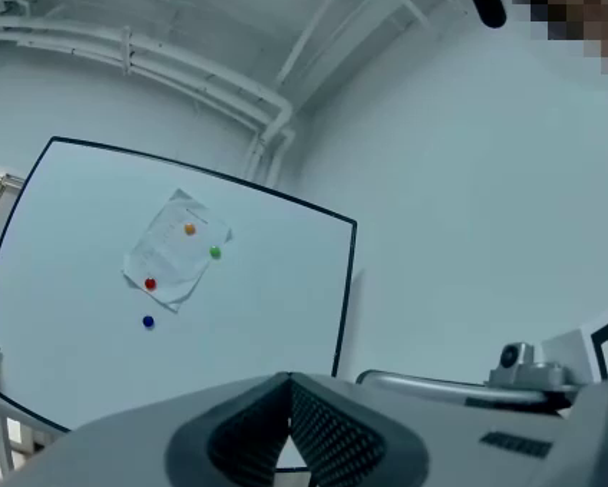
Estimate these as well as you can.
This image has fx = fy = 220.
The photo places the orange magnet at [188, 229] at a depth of fifty-seven centimetres.
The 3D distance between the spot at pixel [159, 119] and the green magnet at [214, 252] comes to one hundred fifty-three centimetres.
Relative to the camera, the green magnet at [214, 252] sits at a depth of fifty-eight centimetres.
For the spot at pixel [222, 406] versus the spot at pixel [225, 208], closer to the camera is the spot at pixel [222, 406].
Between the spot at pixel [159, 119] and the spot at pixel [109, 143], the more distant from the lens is the spot at pixel [159, 119].
